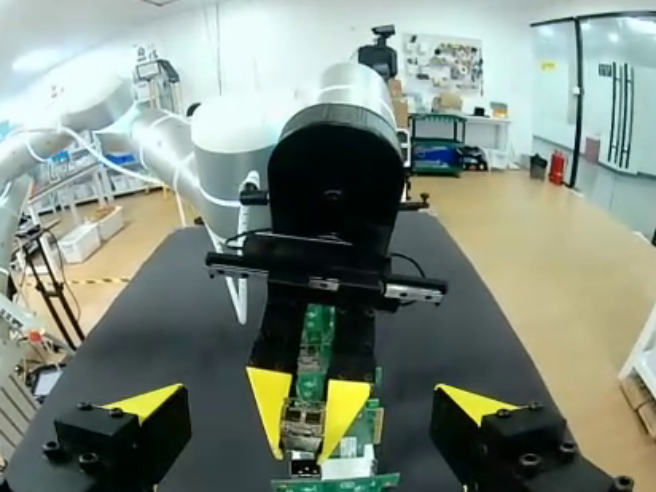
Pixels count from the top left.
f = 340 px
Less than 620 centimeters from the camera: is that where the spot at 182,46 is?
Yes
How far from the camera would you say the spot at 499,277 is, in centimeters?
It's roughly 183.8 centimeters from the lens.
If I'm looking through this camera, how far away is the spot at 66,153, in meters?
I'd estimate 2.563 meters.
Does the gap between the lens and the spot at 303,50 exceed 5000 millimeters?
No
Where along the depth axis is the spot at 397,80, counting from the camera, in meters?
3.446 meters, roughly.
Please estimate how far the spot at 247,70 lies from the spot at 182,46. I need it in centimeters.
Approximately 104.8 centimeters.
